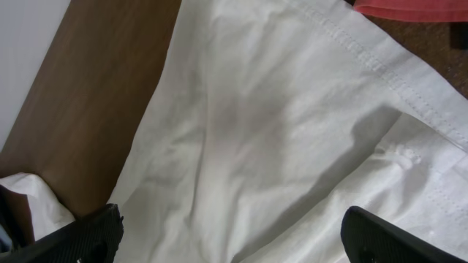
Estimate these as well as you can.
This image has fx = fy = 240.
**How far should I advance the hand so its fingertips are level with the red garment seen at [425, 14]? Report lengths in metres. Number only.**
0.071

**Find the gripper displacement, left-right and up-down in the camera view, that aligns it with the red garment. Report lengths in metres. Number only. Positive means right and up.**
(+0.104, +0.076)

